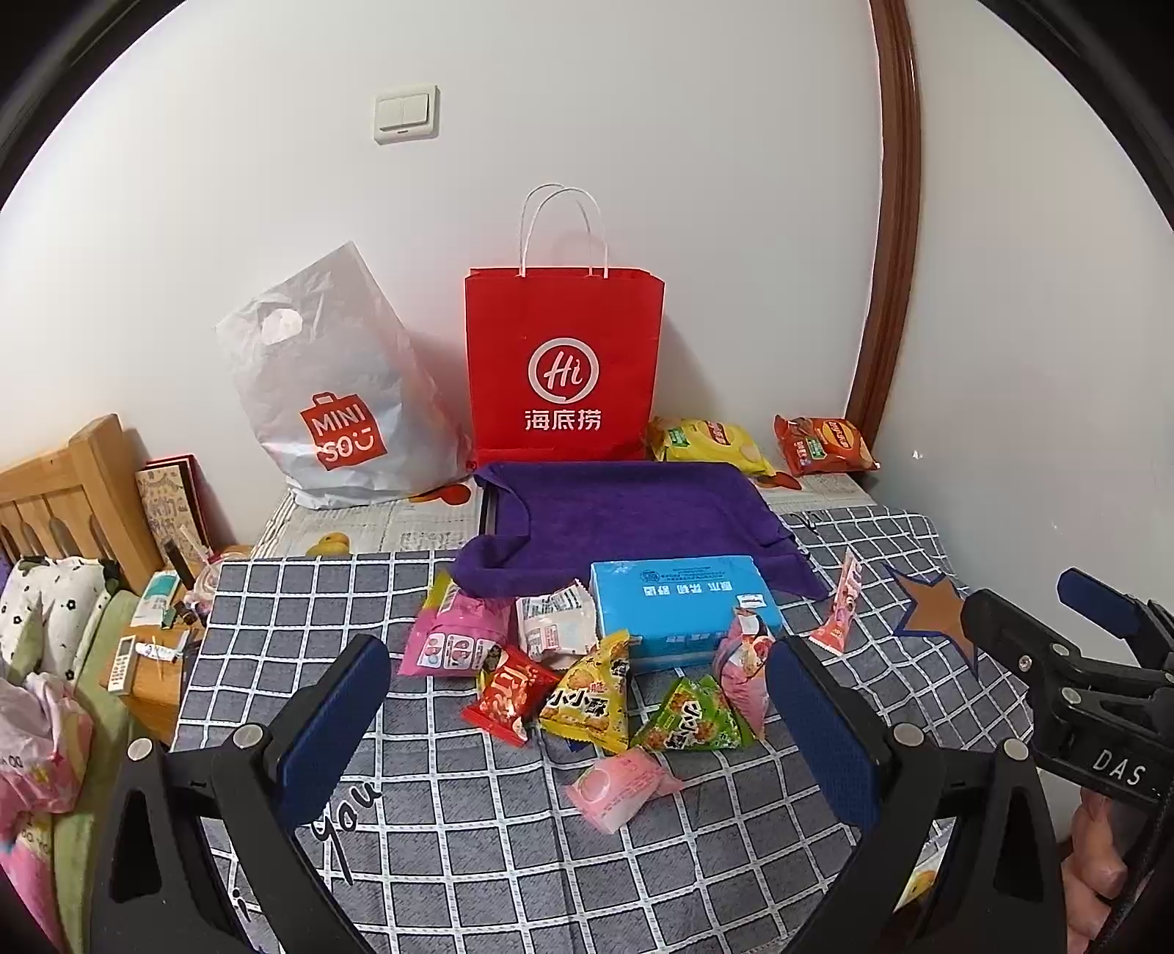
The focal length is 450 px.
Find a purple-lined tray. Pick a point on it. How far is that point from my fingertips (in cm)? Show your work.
Where the fingertips would meet: at (577, 627), depth ≈ 13.1 cm
Purple-lined tray: at (624, 507), depth ≈ 55.6 cm
Forward = object depth − fingertip depth = 55.6 − 13.1 = 42.5 cm
Right of the fingertips ≈ 5.7 cm
Down from the fingertips ≈ -3.8 cm
Total distance = √(forward² + right² + down²) = √(42.5² + 5.7² + (-3.8)²) = 43.0 cm
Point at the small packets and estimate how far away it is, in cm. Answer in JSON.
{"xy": [588, 698], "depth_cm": 28.6}
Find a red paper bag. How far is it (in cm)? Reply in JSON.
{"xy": [563, 368], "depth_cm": 51.9}
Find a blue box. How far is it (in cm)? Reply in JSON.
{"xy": [679, 602], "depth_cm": 35.3}
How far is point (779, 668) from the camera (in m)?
0.098
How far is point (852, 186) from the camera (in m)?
0.514
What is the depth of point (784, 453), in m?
0.689
